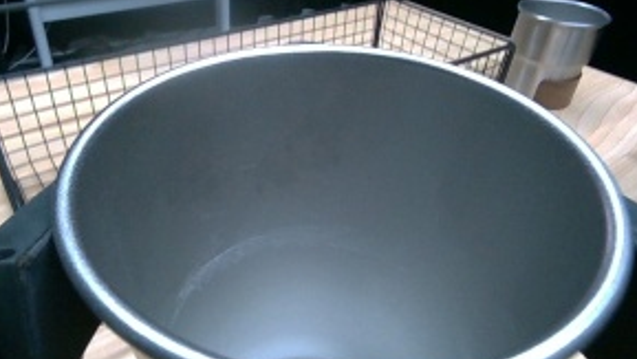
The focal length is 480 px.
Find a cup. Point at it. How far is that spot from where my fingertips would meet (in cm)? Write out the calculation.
Where the fingertips would meet: pixel (312, 190), depth: about 11.4 cm
Cup: pixel (558, 25), depth: about 40.4 cm
Forward = object depth - fingertip depth = 40.4 - 11.4 = 29.0 cm
Right of the fingertips: about 23.5 cm
Down from the fingertips: about -12.2 cm
Distance = sqrt(forward^2 + right^2 + down^2) = sqrt(29.0^2 + 23.5^2 + (-12.2)^2) = 39.3 cm
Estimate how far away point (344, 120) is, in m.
0.113
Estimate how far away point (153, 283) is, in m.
0.098
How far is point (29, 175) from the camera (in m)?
0.348
